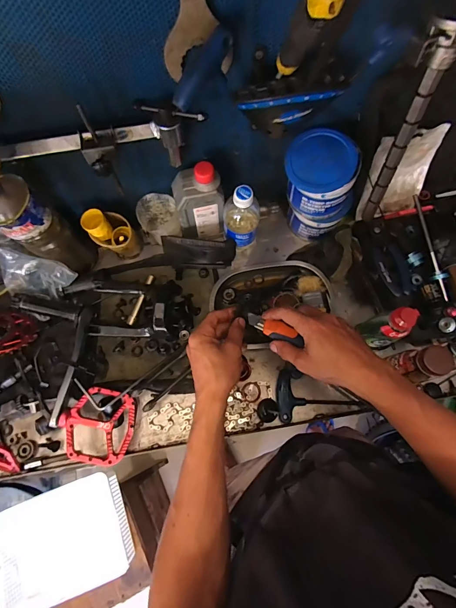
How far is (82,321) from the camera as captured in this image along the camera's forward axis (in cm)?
57.4

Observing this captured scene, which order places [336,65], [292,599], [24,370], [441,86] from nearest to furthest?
1. [292,599]
2. [336,65]
3. [441,86]
4. [24,370]

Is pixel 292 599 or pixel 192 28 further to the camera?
pixel 192 28

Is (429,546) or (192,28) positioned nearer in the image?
(429,546)

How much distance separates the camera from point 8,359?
0.572 metres

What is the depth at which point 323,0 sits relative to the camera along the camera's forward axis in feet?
0.801

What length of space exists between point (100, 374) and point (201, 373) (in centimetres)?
25.1

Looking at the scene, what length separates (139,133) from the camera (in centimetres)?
42.6

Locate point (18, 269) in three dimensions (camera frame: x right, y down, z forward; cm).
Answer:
(-34.9, -5.8, 54.6)

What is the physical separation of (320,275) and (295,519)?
0.391m

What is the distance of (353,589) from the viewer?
0.245 metres

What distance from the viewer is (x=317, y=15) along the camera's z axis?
0.253m

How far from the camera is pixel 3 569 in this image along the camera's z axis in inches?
33.96

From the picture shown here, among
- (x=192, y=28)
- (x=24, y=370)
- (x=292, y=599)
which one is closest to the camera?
(x=292, y=599)

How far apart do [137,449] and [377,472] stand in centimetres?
36.9

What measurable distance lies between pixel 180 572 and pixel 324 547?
153mm

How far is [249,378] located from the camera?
57.8cm

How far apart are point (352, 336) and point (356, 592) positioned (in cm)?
25.1

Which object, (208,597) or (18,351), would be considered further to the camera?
(18,351)

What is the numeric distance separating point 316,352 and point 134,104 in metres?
0.382

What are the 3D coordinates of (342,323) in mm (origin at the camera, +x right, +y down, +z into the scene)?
(147, 25, 421)

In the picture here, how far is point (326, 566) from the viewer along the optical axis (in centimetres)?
27.6

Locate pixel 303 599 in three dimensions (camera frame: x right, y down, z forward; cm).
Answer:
(5.8, 22.8, 25.3)
